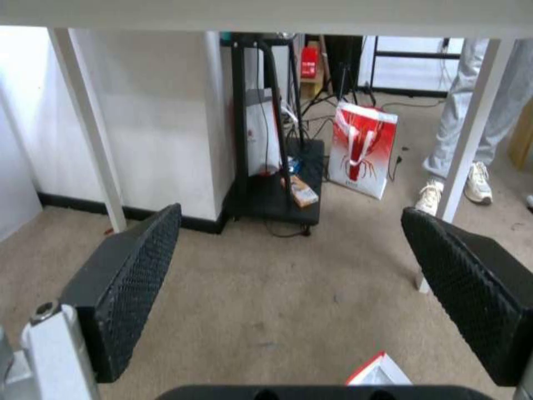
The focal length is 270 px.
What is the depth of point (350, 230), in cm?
116.0
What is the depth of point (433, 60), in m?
2.47
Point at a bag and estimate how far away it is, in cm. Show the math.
Position in the image: (363, 131)
Edge pixels: (331, 145), (389, 156)
Apparent size = sqrt((389 - 331)^2 + (156 - 145)^2) = 59 px
Physical size: about 27.9 cm
Distance = focal length * physical size / apparent size = 270 * 27.9 / 59 = 127.7 cm
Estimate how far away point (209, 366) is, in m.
0.75
